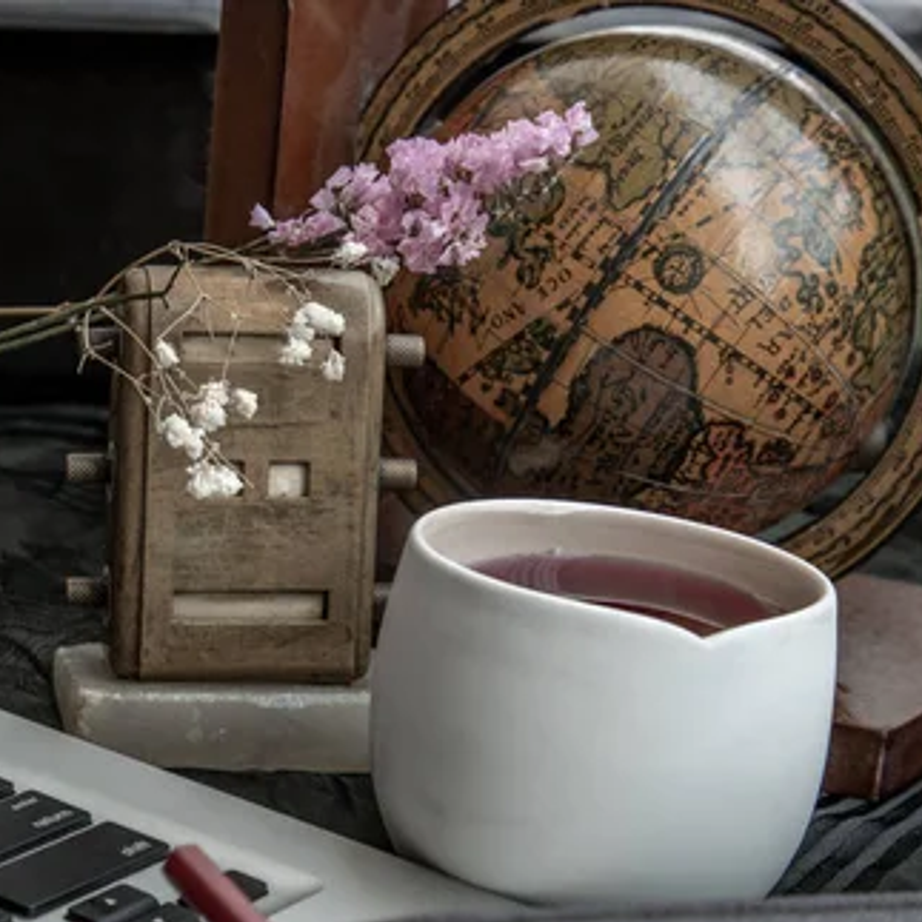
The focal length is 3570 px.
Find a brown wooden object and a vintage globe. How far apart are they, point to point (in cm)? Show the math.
Brown wooden object: at (284, 512), depth ≈ 82.7 cm
Vintage globe: at (672, 292), depth ≈ 84.6 cm
Gap across the image ≈ 10.7 cm
Depth gap = 84.6 − 82.7 = 1.9 cm
Total distance = √(gap across the image² + depth gap²) = √(10.7² + 1.9²) = 10.9 cm
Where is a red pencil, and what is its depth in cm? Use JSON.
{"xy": [218, 900], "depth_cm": 58.3}
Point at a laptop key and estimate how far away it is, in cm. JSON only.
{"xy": [69, 869], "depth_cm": 71.2}
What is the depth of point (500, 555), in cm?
77.2
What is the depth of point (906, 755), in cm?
82.3
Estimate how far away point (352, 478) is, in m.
0.83
